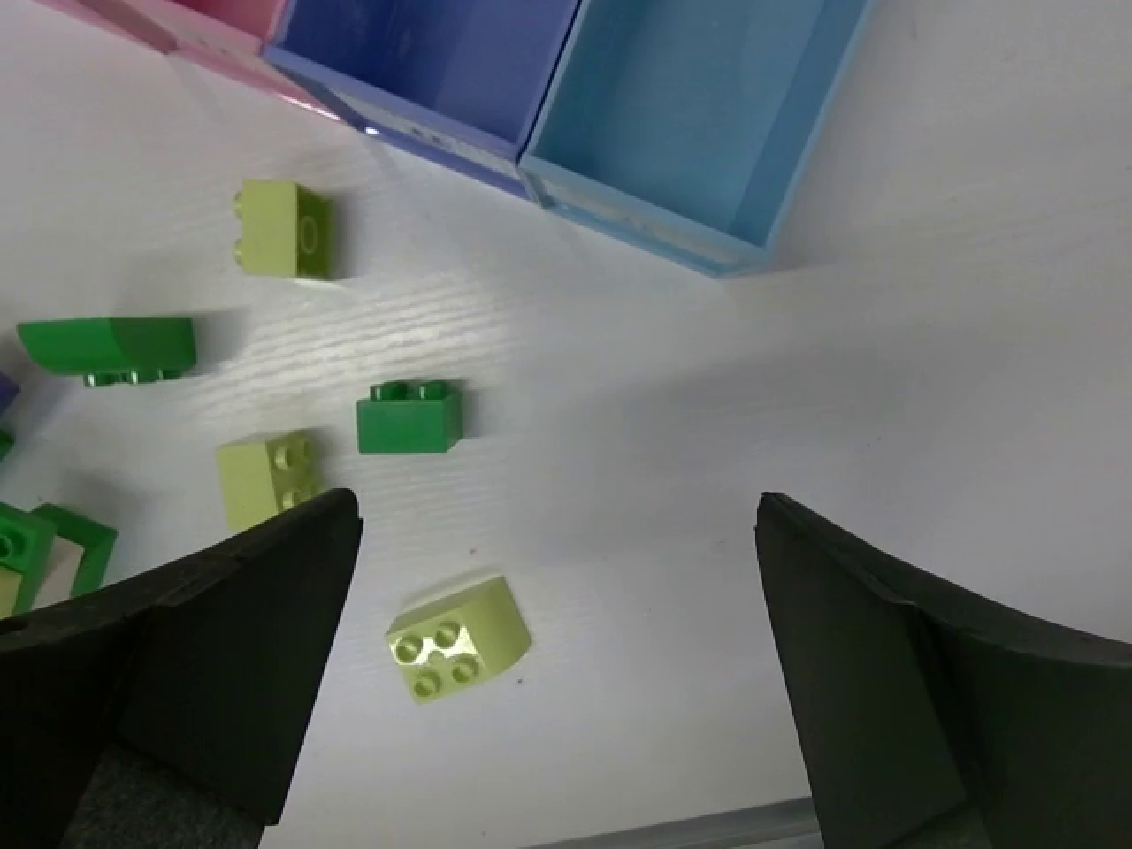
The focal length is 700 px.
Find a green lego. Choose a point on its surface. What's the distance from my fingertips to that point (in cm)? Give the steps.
Where the fingertips would meet: pixel (554, 508), depth ~ 14.9 cm
Green lego: pixel (450, 644), depth ~ 26.4 cm
Ahead = object depth - fingertip depth = 26.4 - 14.9 = 11.5 cm
Right of the fingertips ~ -4.4 cm
Down from the fingertips ~ 6.7 cm
Straight-line distance = sqrt(ahead**2 + right**2 + down**2) = sqrt(11.5**2 + (-4.4)**2 + 6.7**2) = 14.0 cm
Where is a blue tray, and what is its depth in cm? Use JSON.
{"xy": [681, 115], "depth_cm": 25.4}
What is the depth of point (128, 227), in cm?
26.5
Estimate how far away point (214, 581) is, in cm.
9.4
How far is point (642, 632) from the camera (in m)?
0.285
